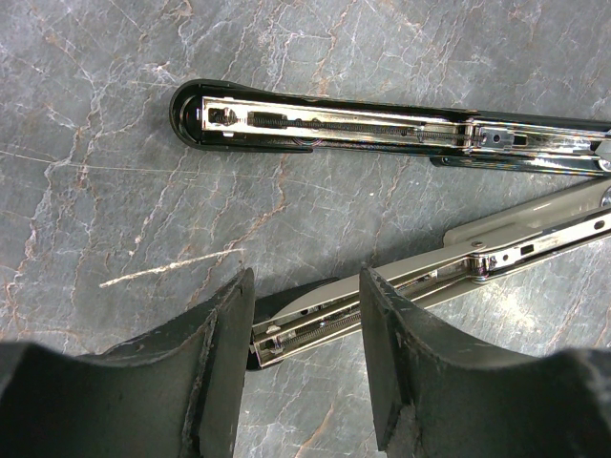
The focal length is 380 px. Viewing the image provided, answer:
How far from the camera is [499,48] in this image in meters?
0.213

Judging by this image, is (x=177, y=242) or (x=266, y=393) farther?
(x=266, y=393)

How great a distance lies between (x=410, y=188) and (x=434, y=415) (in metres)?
0.167

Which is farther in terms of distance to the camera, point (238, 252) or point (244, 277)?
point (238, 252)

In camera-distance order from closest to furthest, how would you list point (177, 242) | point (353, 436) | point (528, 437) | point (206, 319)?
point (528, 437) → point (206, 319) → point (177, 242) → point (353, 436)

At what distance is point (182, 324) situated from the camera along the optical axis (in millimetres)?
90

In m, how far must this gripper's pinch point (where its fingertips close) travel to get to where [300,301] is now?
0.042

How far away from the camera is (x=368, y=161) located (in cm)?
20.4

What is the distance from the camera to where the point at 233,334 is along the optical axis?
107 mm

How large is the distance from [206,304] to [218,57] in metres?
0.120

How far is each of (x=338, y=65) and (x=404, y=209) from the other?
86 millimetres

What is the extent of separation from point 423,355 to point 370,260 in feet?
0.493

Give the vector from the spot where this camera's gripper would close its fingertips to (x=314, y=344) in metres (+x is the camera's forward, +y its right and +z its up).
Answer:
(0.035, 0.004, -0.037)

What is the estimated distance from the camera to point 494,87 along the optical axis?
21.7 cm

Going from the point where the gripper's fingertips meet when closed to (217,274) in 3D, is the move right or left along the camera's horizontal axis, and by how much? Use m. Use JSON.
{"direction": "left", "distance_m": 0.046}

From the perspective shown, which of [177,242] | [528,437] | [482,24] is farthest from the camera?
[482,24]

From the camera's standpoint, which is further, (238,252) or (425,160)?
(425,160)

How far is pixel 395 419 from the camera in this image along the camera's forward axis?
0.087m

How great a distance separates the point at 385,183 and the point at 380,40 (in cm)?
7.4

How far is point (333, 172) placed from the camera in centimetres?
19.9

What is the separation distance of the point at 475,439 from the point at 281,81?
16.8cm

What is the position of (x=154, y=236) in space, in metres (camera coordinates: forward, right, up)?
(0.178, -0.075, -0.003)

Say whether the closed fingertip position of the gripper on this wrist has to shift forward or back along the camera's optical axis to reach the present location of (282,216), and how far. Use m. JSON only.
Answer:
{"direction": "forward", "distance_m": 0.046}

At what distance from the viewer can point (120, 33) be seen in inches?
6.20

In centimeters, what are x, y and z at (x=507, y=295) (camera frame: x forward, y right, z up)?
(25.4, 13.4, -4.5)

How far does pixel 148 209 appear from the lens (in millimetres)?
175

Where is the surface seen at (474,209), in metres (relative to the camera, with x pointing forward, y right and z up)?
(0.231, 0.101, 0.013)
